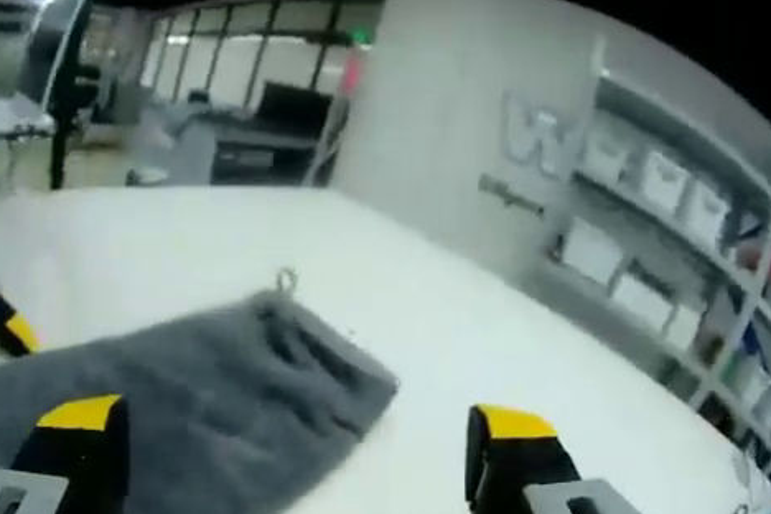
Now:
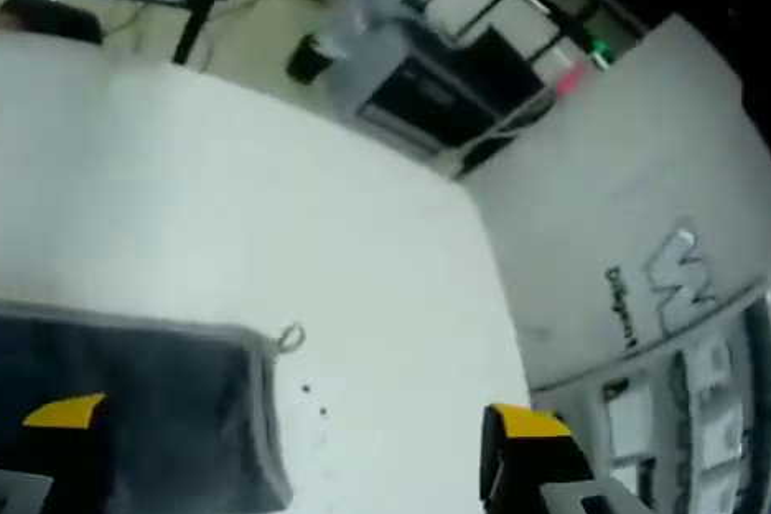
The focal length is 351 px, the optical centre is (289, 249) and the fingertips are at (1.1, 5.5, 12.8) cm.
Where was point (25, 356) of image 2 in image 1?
[70, 382]
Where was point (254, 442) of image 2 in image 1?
[331, 350]
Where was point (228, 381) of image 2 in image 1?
[268, 325]
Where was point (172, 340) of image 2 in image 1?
[196, 320]
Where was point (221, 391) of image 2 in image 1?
[268, 334]
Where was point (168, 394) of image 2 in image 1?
[227, 355]
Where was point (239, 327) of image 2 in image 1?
[243, 294]
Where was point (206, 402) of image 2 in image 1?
[264, 346]
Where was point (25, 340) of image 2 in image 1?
[63, 368]
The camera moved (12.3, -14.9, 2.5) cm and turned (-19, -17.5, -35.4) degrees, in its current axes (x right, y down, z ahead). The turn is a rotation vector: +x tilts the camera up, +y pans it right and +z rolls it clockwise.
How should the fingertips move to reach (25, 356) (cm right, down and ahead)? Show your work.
In image 1: (70, 382)
Lens distortion: too large to triangulate
Depth by eye ≈ 21.4 cm
Right of the camera ≈ -21.3 cm
Down from the camera ≈ 8.6 cm
From the fingertips = (right, down, depth) - fingertips = (-21.3, 8.6, 21.4) - (1.1, 5.5, 12.8) = (-22.4, 3.1, 8.6) cm
Between the fingers? no
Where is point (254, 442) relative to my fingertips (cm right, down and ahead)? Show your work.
In image 1: (331, 350)
Lens distortion: too large to triangulate
Depth by eye ≈ 27.0 cm
Right of the camera ≈ -3.0 cm
Down from the camera ≈ 16.7 cm
From the fingertips = (right, down, depth) - fingertips = (-3.0, 16.7, 27.0) - (1.1, 5.5, 12.8) = (-4.1, 11.2, 14.2) cm
Between the fingers? no
